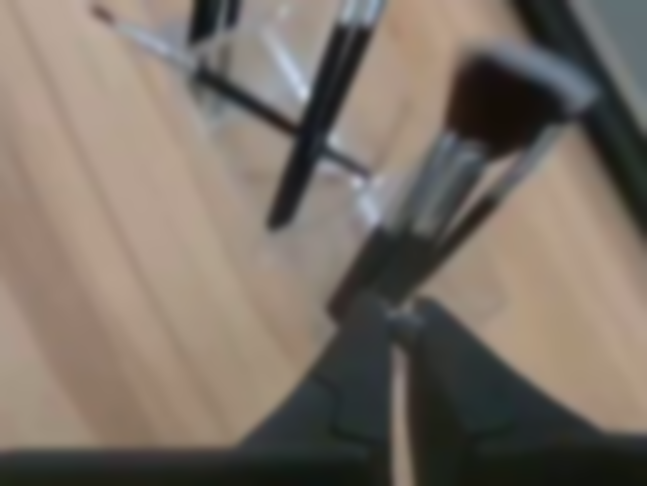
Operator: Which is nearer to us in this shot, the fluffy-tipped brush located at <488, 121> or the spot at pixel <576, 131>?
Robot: the fluffy-tipped brush located at <488, 121>
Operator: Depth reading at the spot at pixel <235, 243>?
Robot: approx. 10.6 inches
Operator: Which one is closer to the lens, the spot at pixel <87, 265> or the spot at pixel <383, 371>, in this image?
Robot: the spot at pixel <383, 371>
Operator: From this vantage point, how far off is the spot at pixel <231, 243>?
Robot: approx. 10.6 inches
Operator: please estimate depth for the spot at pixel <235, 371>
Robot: approx. 10.4 inches
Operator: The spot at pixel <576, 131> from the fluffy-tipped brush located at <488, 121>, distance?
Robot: approx. 6.4 inches
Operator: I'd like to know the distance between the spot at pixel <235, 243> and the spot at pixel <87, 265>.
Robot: approx. 2.5 inches
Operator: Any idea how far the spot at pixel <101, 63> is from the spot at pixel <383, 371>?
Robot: approx. 9.6 inches
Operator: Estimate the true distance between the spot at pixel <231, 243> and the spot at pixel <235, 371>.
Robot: approx. 2.2 inches
